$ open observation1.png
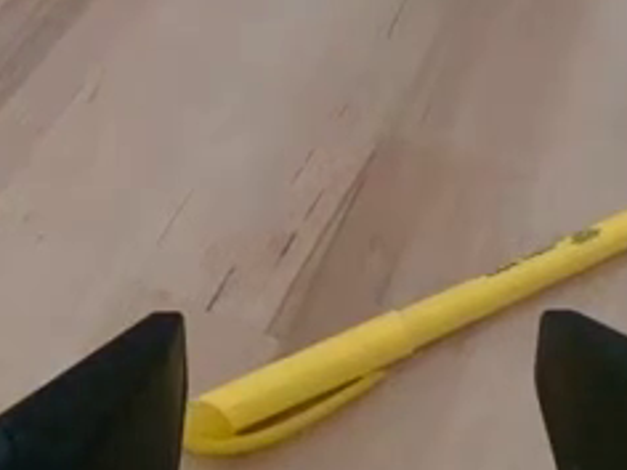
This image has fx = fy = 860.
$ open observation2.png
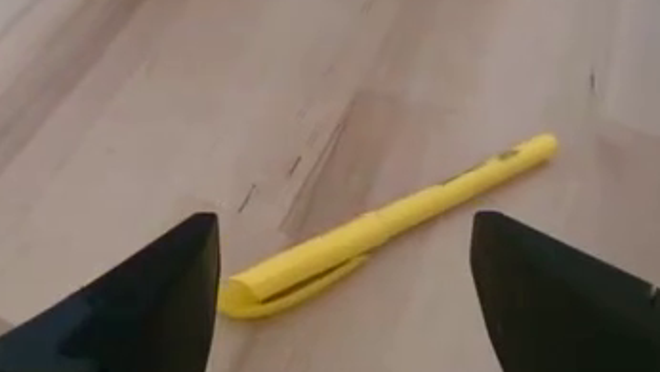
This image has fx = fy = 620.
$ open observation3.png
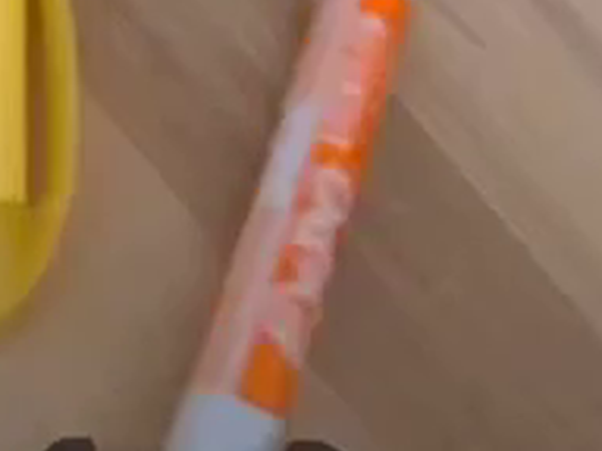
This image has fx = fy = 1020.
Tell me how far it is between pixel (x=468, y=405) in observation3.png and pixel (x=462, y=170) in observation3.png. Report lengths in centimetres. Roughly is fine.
Roughly 3 cm.
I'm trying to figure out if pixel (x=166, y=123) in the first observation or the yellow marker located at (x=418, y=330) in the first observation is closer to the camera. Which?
The yellow marker located at (x=418, y=330) in the first observation is nearer.
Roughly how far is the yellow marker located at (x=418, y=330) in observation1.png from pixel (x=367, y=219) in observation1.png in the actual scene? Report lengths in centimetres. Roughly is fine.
Around 4 cm, point to point.
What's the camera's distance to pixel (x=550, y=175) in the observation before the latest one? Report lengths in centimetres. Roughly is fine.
23 cm or so.
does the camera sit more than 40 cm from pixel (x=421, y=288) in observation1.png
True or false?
false
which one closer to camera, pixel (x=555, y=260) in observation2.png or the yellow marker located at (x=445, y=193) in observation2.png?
Pixel (x=555, y=260) in observation2.png is closer to the camera.
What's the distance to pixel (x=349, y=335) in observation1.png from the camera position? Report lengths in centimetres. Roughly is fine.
Looks like 21 cm.
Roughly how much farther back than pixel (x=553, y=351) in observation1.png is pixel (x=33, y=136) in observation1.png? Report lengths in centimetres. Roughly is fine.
I'd say 15 cm.
